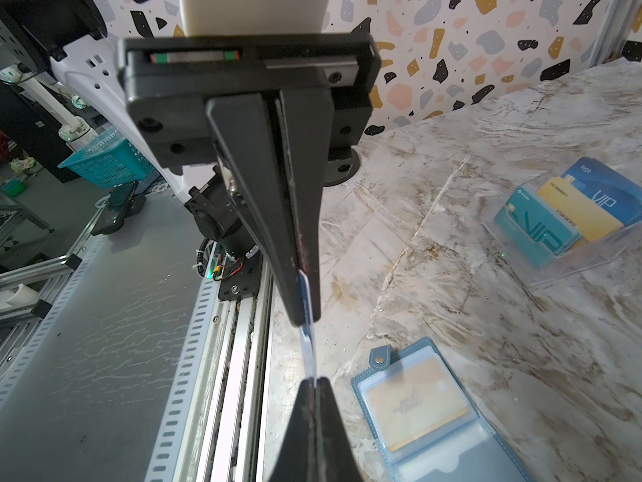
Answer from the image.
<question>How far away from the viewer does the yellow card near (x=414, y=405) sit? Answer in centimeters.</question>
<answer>Depth: 28.0cm.</answer>
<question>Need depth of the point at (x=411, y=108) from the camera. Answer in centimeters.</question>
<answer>Roughly 64.9cm.</answer>
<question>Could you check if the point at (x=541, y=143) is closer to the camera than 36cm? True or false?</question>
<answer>False.</answer>
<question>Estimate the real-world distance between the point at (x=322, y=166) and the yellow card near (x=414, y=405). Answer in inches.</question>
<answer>My estimate is 10.7in.</answer>
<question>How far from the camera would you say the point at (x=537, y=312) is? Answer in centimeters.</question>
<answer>The point at (x=537, y=312) sits about 30.7cm away.</answer>
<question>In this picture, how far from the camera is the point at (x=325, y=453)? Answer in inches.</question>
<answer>2.5in or so.</answer>
